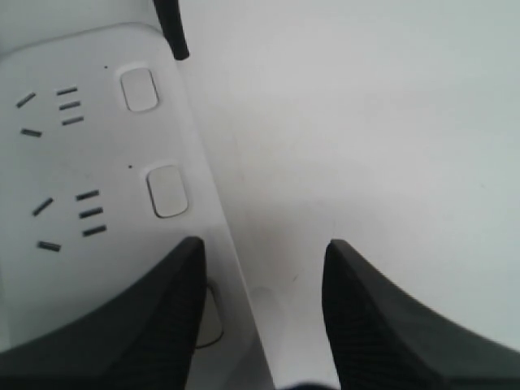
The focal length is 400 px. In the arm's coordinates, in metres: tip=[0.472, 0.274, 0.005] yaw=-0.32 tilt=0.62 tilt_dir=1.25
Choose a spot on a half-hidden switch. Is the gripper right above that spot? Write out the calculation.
Half-hidden switch: at (211, 321)
Where the gripper would land: (261, 289)
Gap right in the image: about -0.015 m
Gap up in the image: about -0.008 m
Image right, in the arm's axes = (cos(yaw), sin(yaw)) = (cos(-0.32), sin(-0.32)) = (0.949, -0.315)
Image up, in the arm's axes = (-sin(yaw), cos(yaw)) = (0.315, 0.949)
Move = gap right * image right + gap up * image up = -0.015 * (0.949, -0.315) + (-0.008) * (0.315, 0.949) = (-0.017, -0.003) m
Target = tip + move = (0.472, 0.274) + (-0.017, -0.003) = (0.455, 0.271) m
Distance to move = sqrt((-0.017)^2 + (-0.003)^2) = 0.017 m
Lined up (within 0.02 m)? 0.017 < 0.02, so yes
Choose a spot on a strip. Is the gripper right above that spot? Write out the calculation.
Strip: at (97, 162)
Where the gripper would land: (261, 289)
Gap right in the image: about -0.054 m
Gap up in the image: about 0.038 m
Image right, in the arm's axes = (cos(yaw), sin(yaw)) = (cos(-0.32), sin(-0.32)) = (0.949, -0.315)
Image up, in the arm's axes = (-sin(yaw), cos(yaw)) = (0.315, 0.949)
Move = gap right * image right + gap up * image up = -0.054 * (0.949, -0.315) + 0.038 * (0.315, 0.949) = (-0.039, 0.053) m
Target = tip + move = (0.472, 0.274) + (-0.039, 0.053) = (0.433, 0.327) m
Distance to move = sqrt((-0.039)^2 + 0.053^2) = 0.066 m
Lined up (within 0.02 m)? 0.066 >= 0.02, so no
